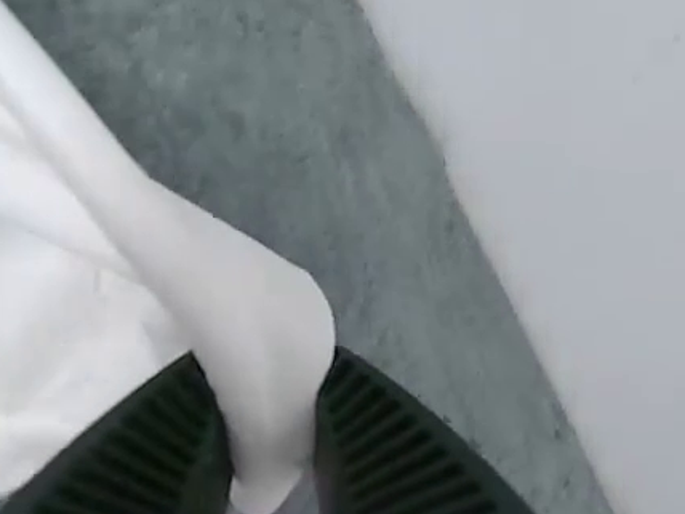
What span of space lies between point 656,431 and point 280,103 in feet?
0.880

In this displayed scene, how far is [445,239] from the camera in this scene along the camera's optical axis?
1.307 feet

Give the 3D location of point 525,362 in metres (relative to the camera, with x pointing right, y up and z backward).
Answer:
(0.110, -0.063, -0.440)

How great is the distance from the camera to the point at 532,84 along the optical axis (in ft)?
1.084

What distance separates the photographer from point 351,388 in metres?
0.115

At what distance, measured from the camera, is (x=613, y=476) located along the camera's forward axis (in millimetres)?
446

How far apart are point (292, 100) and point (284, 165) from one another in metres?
0.031

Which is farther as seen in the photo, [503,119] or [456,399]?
[456,399]

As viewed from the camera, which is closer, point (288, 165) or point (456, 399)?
point (288, 165)

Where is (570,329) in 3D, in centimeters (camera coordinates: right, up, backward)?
(12.6, -3.9, -40.3)

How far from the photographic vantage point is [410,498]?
0.092m

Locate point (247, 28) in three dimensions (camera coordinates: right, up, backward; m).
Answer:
(-0.042, 0.100, -0.311)

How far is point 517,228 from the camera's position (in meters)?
0.388

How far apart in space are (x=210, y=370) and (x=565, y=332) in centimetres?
32.4

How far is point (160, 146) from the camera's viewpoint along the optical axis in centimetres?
28.4

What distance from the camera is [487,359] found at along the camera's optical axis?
0.419m

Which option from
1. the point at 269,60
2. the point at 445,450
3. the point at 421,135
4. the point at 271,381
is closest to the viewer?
the point at 445,450

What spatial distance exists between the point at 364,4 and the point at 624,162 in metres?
0.147

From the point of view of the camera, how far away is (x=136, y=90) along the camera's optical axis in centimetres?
27.7

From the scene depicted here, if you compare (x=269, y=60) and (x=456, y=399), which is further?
(x=456, y=399)

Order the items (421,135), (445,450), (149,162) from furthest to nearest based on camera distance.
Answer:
(421,135)
(149,162)
(445,450)

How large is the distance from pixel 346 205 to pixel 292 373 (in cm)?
23.4

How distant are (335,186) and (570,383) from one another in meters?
0.191
